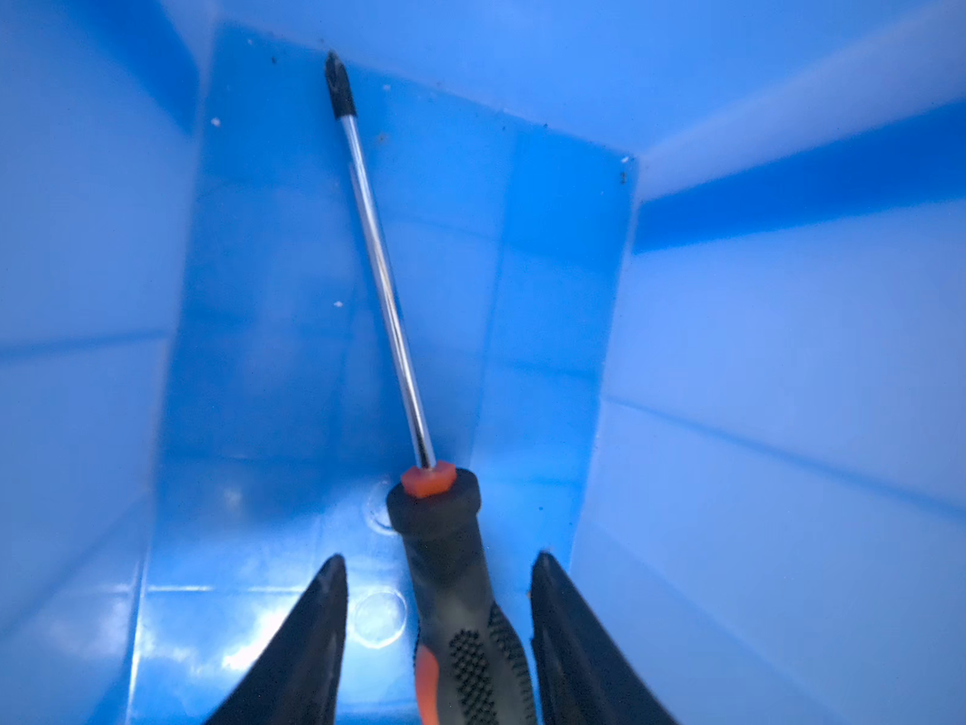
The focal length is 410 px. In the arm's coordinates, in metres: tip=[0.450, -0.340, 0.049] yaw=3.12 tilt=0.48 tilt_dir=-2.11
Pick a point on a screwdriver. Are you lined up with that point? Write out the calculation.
Screwdriver: pixel (474, 683)
Going straight down, the gripper lands at: (429, 561)
Offset right in the image ≈ 0.009 m
Offset up in the image ≈ -0.026 m
Image right, in the arm's axes = (cos(yaw), sin(yaw)) = (cos(3.12), sin(3.12)) = (-1.000, 0.022)
Image up, in the arm's axes = (-sin(yaw), cos(yaw)) = (-0.022, -1.000)
Move = offset right · image right + offset up · image up = 0.009 · (-1.000, 0.022) + (-0.026) · (-0.022, -1.000) = (-0.008, 0.026) m
New position = tip + move = (0.450, -0.340) + (-0.008, 0.026) = (0.442, -0.314) m
Distance to move = √((-0.008)² + 0.026²) = 0.027 m
Lined up (within 0.02 m)? 0.027 ≥ 0.02, so no
